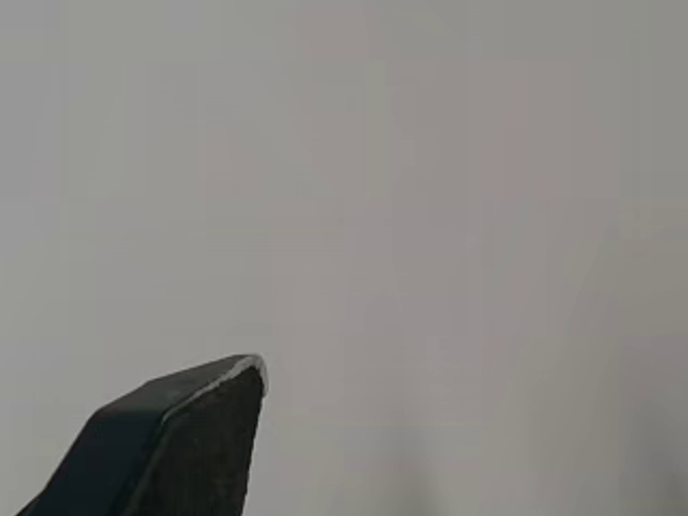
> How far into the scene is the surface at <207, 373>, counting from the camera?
9 cm
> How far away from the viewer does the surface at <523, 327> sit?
16 cm
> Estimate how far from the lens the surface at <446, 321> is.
17 cm
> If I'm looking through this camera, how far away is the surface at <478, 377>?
16 cm
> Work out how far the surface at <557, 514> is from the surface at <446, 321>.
4 cm
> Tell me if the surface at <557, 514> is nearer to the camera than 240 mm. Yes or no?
Yes
